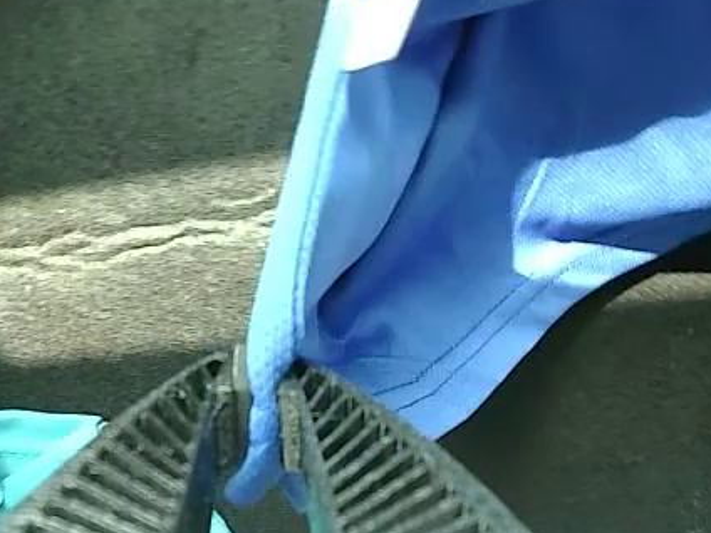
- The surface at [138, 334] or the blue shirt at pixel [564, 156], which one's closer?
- the blue shirt at pixel [564, 156]
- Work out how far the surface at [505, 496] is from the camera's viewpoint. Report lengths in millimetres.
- 284 mm
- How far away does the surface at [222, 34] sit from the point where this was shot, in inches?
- 11.0 in
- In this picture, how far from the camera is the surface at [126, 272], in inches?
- 11.2 in
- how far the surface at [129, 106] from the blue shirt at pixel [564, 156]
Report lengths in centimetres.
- 16.0 cm
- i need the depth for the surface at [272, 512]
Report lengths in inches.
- 11.4 in
